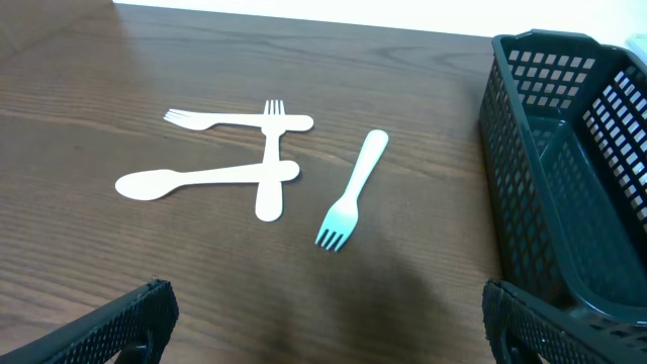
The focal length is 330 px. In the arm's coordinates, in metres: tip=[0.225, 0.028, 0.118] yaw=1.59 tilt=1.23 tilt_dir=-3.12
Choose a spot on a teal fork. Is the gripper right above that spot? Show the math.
Teal fork: pixel (348, 197)
Spot straight below the gripper: below the image
Offset right in the image: about 0.022 m
Offset up in the image: about 0.149 m
Image right, in the arm's axes = (cos(yaw), sin(yaw)) = (cos(1.59), sin(1.59)) = (-0.019, 1.000)
Image up, in the arm's axes = (-sin(yaw), cos(yaw)) = (-1.000, -0.019)
Move = offset right * image right + offset up * image up = 0.022 * (-0.019, 1.000) + 0.149 * (-1.000, -0.019) = (-0.149, 0.019) m
New position = tip + move = (0.225, 0.028) + (-0.149, 0.019) = (0.076, 0.047) m
Distance to move = sqrt((-0.149)^2 + 0.019^2) = 0.150 m
Lined up (within 0.02 m)? 0.150 >= 0.02, so no
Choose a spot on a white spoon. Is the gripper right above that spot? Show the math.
White spoon: pixel (152, 186)
Spot straight below the gripper: below the image
Offset right in the image: about -0.150 m
Offset up in the image: about 0.153 m
Image right, in the arm's axes = (cos(yaw), sin(yaw)) = (cos(1.59), sin(1.59)) = (-0.019, 1.000)
Image up, in the arm's axes = (-sin(yaw), cos(yaw)) = (-1.000, -0.019)
Move = offset right * image right + offset up * image up = -0.150 * (-0.019, 1.000) + 0.153 * (-1.000, -0.019) = (-0.150, -0.153) m
New position = tip + move = (0.225, 0.028) + (-0.150, -0.153) = (0.075, -0.125) m
Distance to move = sqrt((-0.150)^2 + (-0.153)^2) = 0.214 m
Lined up (within 0.02 m)? 0.214 >= 0.02, so no
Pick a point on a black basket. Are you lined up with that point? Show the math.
Black basket: pixel (566, 182)
Spot straight below the gripper: below the image
Offset right in the image: about 0.228 m
Offset up in the image: about 0.173 m
Image right, in the arm's axes = (cos(yaw), sin(yaw)) = (cos(1.59), sin(1.59)) = (-0.019, 1.000)
Image up, in the arm's axes = (-sin(yaw), cos(yaw)) = (-1.000, -0.019)
Move = offset right * image right + offset up * image up = 0.228 * (-0.019, 1.000) + 0.173 * (-1.000, -0.019) = (-0.177, 0.225) m
New position = tip + move = (0.225, 0.028) + (-0.177, 0.225) = (0.048, 0.253) m
Distance to move = sqrt((-0.177)^2 + 0.225^2) = 0.286 m
Lined up (within 0.02 m)? 0.286 >= 0.02, so no
